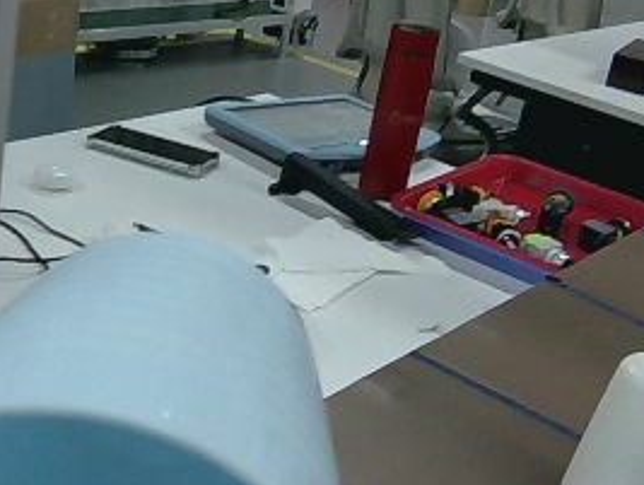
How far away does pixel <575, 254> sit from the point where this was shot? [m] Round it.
Somewhere near 1.36m.
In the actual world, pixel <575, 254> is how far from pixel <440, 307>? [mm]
My estimate is 259mm.
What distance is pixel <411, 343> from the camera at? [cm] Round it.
Roughly 110cm from the viewpoint.
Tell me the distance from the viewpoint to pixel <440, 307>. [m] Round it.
I'd say 1.18m.
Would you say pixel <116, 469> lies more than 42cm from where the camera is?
Nope.
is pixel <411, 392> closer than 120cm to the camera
Yep.
